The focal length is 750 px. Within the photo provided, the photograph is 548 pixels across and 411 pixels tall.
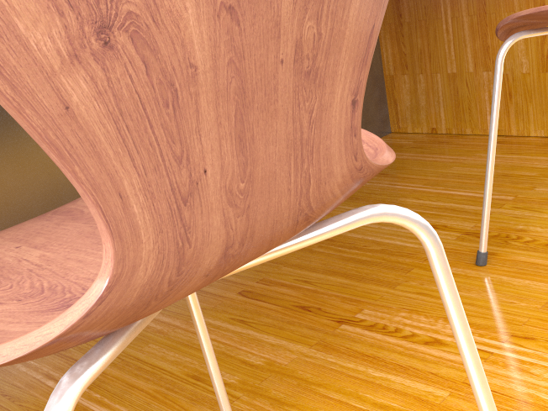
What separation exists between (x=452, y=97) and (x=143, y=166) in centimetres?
178

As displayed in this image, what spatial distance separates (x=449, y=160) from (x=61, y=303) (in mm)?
1521

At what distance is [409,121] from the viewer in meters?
2.12

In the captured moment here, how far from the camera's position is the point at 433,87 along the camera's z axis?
203 centimetres

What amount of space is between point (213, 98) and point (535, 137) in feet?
5.53

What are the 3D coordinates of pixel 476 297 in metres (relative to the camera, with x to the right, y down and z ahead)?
(0.30, 0.14, 1.13)

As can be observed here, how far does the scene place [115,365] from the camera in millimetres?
1109

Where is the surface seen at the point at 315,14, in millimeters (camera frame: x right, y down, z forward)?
(21, -97, 377)

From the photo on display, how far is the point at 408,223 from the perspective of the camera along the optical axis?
1.61 ft

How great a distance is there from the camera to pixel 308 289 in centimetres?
125

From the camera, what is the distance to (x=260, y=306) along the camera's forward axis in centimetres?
122

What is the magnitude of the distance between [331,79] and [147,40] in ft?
0.43

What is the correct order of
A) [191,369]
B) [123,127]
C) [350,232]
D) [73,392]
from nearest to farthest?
[123,127] → [73,392] → [191,369] → [350,232]

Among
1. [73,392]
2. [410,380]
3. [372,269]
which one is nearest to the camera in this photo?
[73,392]

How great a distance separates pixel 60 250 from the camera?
0.50 meters

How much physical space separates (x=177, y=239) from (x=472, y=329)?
79 cm

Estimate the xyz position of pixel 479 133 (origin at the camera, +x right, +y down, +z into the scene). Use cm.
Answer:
(54, -19, 198)

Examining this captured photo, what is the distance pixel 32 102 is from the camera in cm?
28

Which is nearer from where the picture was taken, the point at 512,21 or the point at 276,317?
the point at 512,21

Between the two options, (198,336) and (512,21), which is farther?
(512,21)

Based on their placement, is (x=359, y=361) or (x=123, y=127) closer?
(x=123, y=127)

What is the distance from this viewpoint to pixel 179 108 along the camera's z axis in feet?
1.07

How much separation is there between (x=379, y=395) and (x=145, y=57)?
0.72m
